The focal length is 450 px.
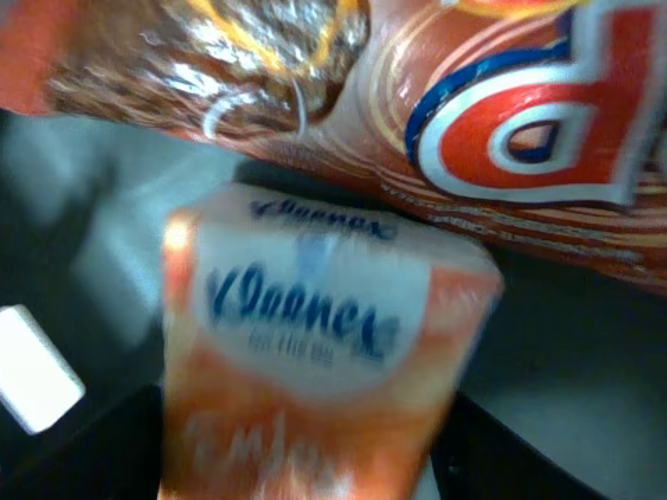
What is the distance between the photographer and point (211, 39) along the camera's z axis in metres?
0.066

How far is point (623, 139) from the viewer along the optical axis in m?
0.066

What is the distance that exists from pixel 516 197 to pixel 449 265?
0.051ft

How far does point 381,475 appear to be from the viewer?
79 millimetres

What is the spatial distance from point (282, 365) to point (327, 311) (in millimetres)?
12

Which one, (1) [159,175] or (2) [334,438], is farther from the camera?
(1) [159,175]

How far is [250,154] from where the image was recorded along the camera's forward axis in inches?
3.16

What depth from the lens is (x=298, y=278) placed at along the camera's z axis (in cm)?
7.0

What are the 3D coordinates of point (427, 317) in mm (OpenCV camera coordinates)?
(14, 11, 72)

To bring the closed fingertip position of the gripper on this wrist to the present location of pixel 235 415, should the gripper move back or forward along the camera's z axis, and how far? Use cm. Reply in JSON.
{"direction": "back", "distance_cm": 2.0}

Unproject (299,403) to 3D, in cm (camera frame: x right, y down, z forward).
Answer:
(-0.6, 2.5, 7.4)

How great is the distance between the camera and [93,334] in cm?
10.4

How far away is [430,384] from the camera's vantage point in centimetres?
7.6

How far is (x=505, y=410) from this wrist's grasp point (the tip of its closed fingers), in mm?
51

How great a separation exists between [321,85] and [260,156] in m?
0.019

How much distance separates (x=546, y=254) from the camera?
8.4cm

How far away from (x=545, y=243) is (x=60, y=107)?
0.089 meters

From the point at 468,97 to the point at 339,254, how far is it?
0.029 m

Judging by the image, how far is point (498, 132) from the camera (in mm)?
68

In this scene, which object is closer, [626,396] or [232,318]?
[232,318]

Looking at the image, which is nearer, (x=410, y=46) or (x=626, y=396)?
(x=410, y=46)

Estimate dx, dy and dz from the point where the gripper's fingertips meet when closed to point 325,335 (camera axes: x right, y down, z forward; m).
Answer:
(0.008, -0.020, -0.023)

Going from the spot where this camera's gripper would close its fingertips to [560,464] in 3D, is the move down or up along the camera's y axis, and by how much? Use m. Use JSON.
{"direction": "down", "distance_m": 0.018}

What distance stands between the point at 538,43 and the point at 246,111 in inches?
1.66

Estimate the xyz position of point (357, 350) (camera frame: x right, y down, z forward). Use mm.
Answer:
(4, 16, 72)
